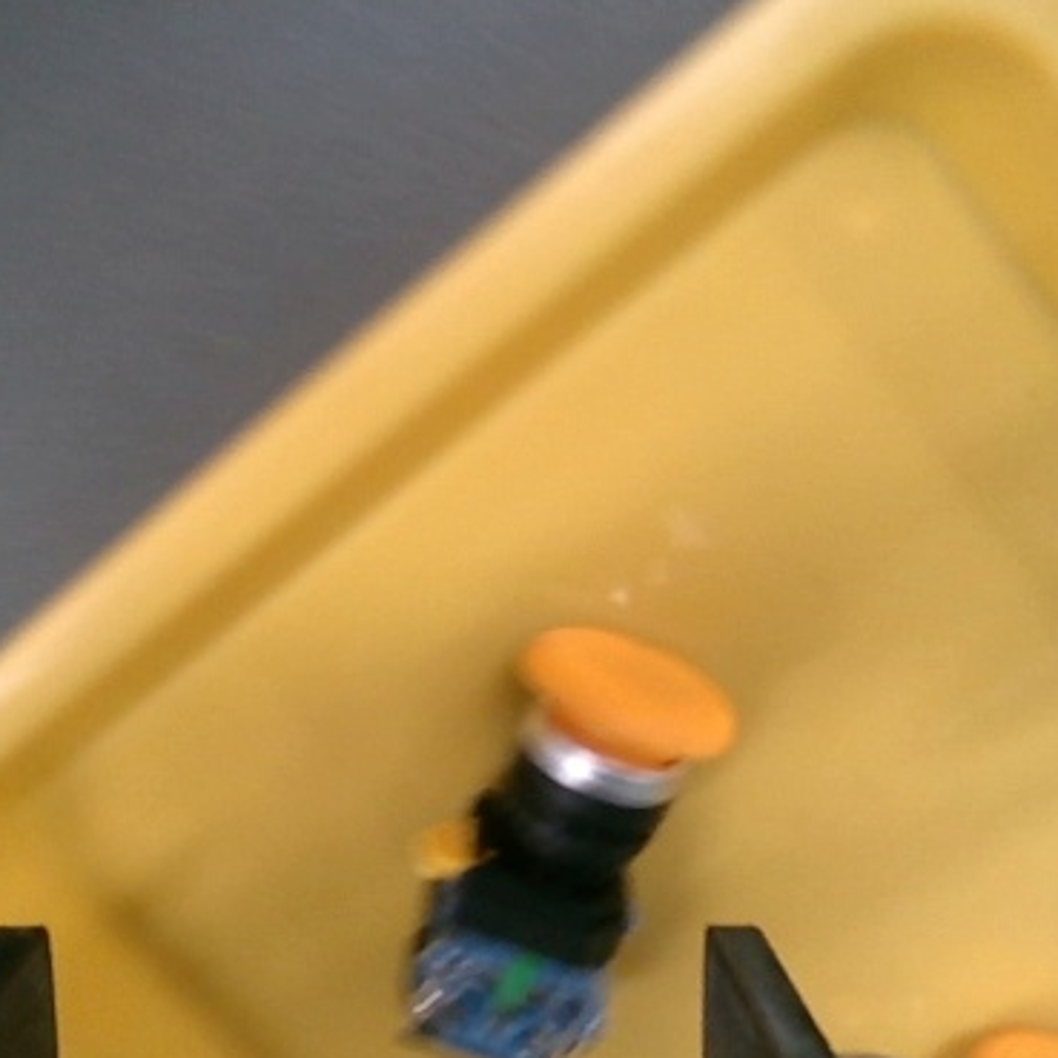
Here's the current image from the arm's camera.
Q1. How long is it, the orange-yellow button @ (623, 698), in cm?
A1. 4.1

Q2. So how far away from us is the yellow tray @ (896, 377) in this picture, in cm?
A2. 20.7

